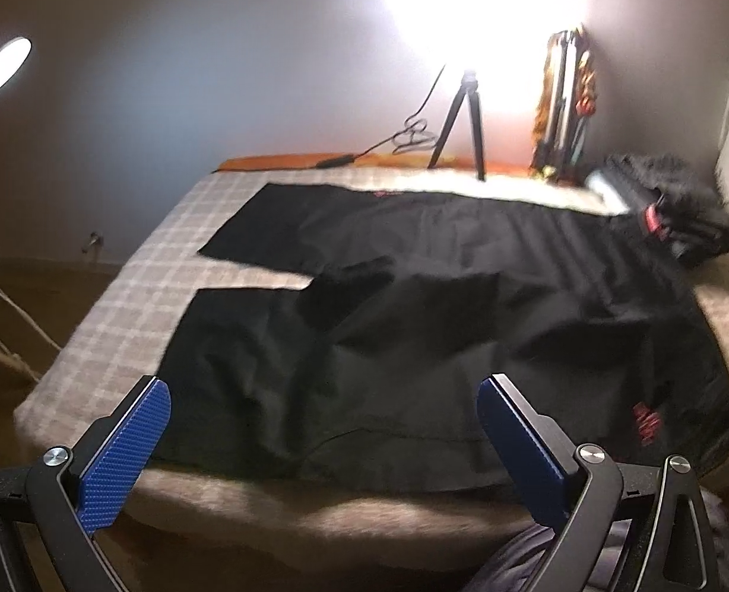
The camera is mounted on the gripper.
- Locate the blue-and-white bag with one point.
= Not in this picture
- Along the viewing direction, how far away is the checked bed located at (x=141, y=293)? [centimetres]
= 37.8
